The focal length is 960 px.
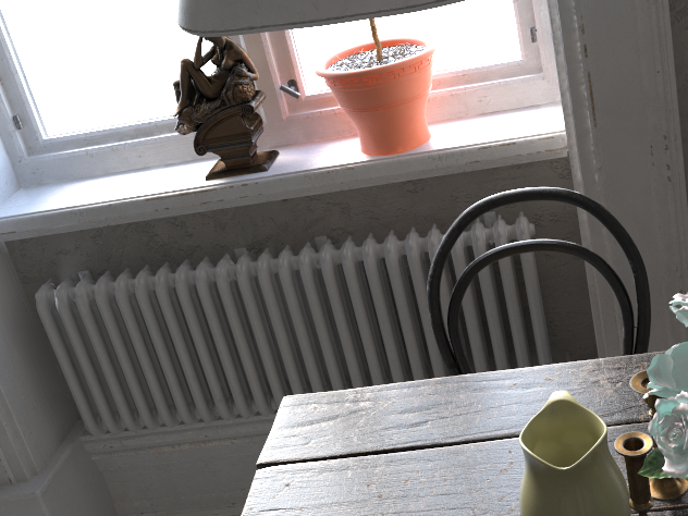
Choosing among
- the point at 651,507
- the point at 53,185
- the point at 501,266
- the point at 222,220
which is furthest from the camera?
the point at 53,185

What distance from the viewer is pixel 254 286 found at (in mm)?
2250

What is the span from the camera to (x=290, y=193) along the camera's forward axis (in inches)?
85.1

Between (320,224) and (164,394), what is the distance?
59 cm

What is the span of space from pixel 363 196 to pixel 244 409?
1.99 feet

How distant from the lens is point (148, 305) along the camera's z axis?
2274 millimetres

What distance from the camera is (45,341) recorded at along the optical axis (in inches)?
98.2

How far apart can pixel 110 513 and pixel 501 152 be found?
1.45 meters

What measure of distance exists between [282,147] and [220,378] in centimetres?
58

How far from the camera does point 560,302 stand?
221cm

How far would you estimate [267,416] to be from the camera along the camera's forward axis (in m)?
2.39

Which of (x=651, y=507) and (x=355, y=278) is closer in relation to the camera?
(x=651, y=507)

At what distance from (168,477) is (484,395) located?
1.35 meters

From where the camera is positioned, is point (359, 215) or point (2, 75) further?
point (2, 75)

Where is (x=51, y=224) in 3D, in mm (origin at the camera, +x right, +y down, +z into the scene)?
(-661, -77, 2276)

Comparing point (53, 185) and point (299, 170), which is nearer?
point (299, 170)

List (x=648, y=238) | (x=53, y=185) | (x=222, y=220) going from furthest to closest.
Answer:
(x=53, y=185)
(x=222, y=220)
(x=648, y=238)

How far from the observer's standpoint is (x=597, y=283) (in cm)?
191

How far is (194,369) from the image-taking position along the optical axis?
7.69 feet

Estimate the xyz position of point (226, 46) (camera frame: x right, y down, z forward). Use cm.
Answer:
(-25, -46, 212)

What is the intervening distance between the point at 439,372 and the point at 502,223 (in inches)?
15.5

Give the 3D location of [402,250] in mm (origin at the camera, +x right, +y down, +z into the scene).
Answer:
(130, -16, 2139)

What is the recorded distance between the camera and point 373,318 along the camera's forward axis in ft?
7.47
